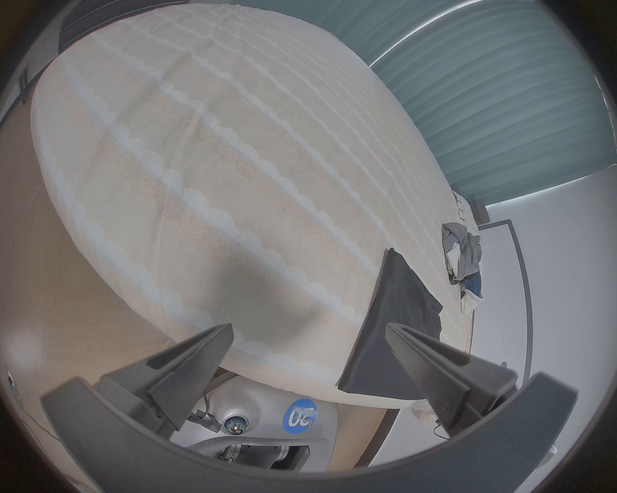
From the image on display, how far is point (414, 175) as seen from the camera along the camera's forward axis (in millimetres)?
457

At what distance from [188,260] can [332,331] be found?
15.8 cm

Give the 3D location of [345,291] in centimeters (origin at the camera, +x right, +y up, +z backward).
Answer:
(4.5, -5.4, -19.3)

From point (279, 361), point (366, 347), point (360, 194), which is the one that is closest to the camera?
point (279, 361)

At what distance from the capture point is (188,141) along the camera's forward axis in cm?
12.0

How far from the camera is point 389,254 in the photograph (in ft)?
0.810

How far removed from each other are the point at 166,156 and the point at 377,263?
0.285 metres

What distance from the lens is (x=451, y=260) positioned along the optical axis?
1.567 feet

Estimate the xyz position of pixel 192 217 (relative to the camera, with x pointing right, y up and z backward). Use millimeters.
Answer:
(-92, 24, -117)

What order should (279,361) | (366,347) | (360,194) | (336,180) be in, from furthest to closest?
(360,194), (336,180), (366,347), (279,361)

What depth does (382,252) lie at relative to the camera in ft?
0.835

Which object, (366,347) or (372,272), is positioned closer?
(366,347)

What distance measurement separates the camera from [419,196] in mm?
436

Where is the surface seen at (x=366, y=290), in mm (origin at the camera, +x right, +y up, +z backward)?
(80, -61, -216)

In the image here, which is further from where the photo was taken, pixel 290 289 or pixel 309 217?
pixel 309 217

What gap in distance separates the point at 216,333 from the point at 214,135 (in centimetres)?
17.6

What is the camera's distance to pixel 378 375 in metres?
0.191

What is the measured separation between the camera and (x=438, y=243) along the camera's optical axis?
1.541 ft

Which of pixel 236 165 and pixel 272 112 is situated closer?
pixel 236 165

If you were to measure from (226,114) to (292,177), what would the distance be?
4.24 inches

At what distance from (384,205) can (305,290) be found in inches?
8.77

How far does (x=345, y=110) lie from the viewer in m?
0.292

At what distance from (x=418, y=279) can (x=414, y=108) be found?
1528 millimetres
